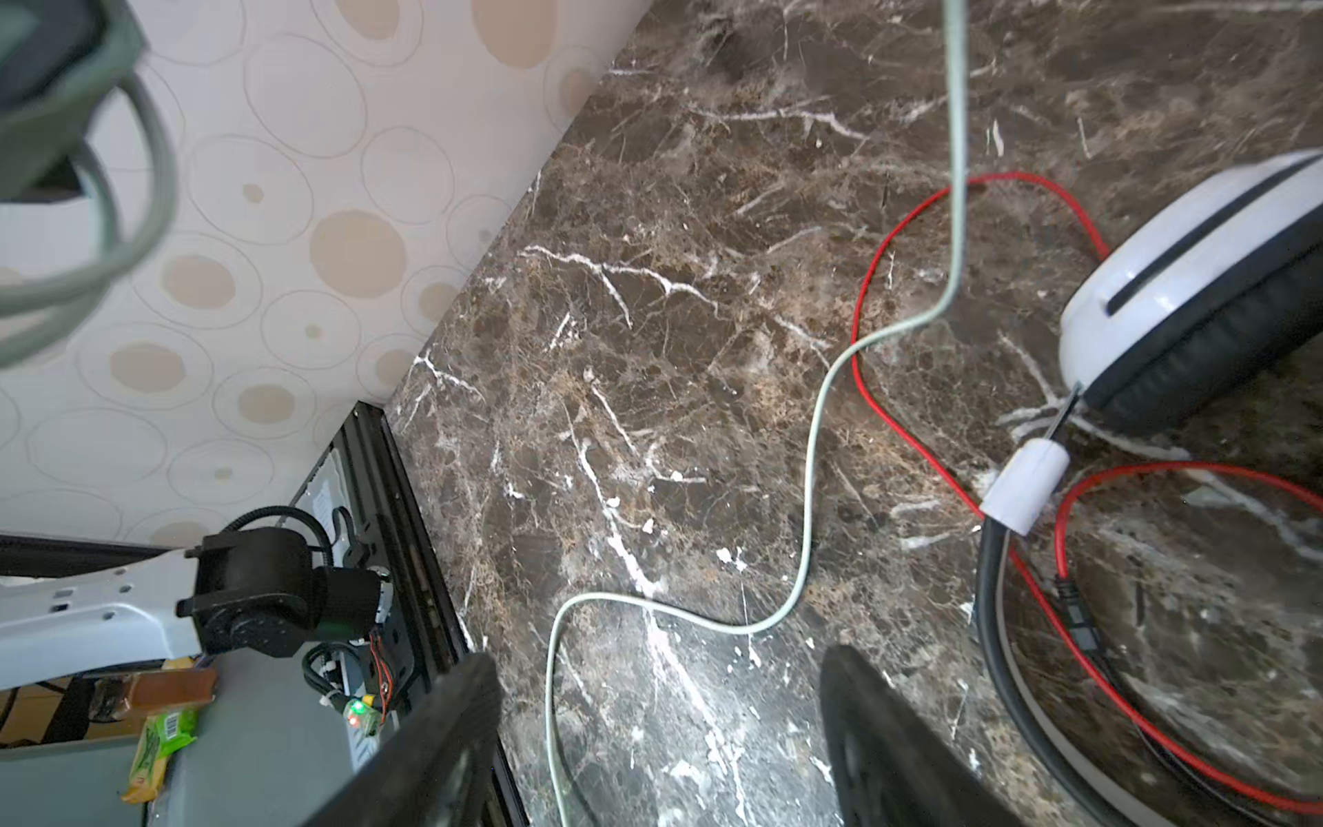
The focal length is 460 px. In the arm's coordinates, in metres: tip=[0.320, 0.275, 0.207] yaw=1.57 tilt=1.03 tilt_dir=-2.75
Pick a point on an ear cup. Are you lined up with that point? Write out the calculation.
Ear cup: pixel (1201, 360)
Where the gripper would land if lowered vertically: (854, 653)
Offset right in the image: about 0.135 m
Offset up in the image: about 0.078 m
Image right, in the arm's axes = (cos(yaw), sin(yaw)) = (cos(1.57), sin(1.57)) = (0.001, 1.000)
Image up, in the arm's axes = (-sin(yaw), cos(yaw)) = (-1.000, 0.001)
Move = offset right * image right + offset up * image up = 0.135 * (0.001, 1.000) + 0.078 * (-1.000, 0.001) = (-0.078, 0.135) m
New position = tip + move = (0.320, 0.275) + (-0.078, 0.135) = (0.242, 0.410) m
Distance to move = sqrt((-0.078)^2 + 0.135^2) = 0.156 m
Lined up (within 0.02 m)? 0.156 >= 0.02, so no
